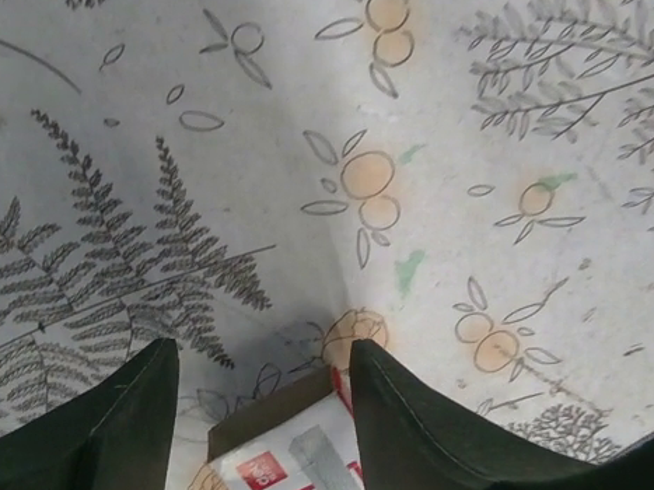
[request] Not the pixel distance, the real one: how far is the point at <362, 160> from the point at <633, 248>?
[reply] roughly 7.6 cm
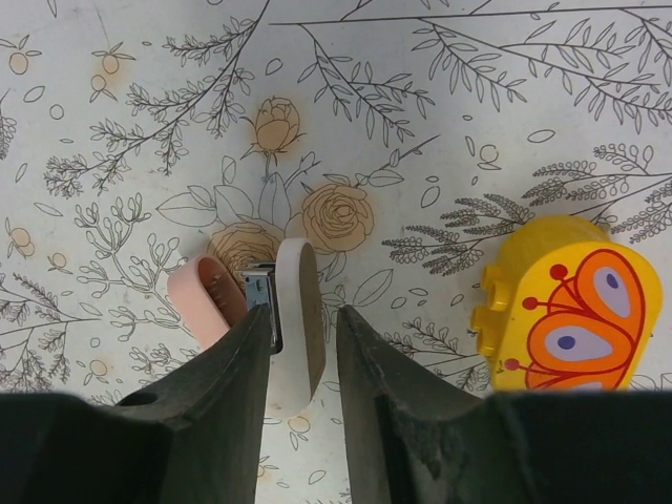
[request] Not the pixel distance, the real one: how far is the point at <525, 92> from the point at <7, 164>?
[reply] roughly 20.2 cm
